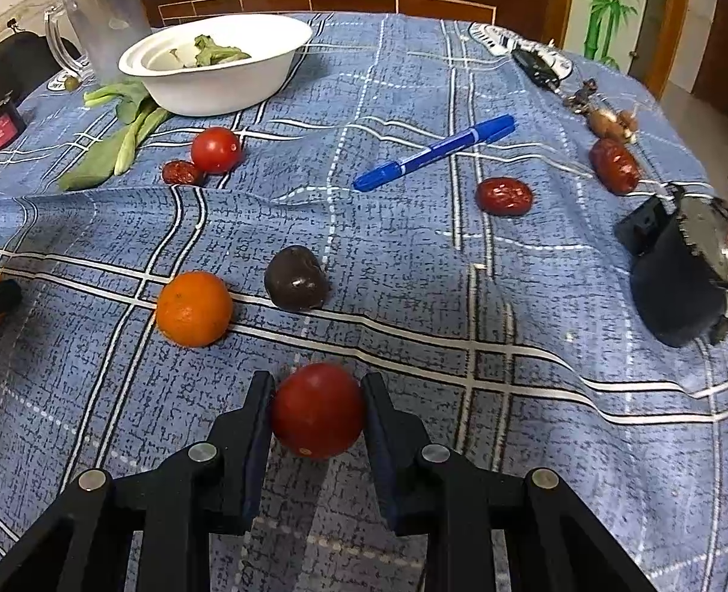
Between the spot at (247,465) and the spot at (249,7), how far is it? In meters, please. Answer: They're about 0.973 m apart.
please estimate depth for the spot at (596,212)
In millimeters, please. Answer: It's 186 mm away.
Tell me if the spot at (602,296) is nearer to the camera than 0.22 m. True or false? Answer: True
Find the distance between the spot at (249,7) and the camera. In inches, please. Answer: About 26.1 in.
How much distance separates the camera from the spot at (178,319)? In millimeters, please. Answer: Roughly 128 mm from the viewpoint.
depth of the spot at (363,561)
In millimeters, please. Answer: It's about 102 mm away.
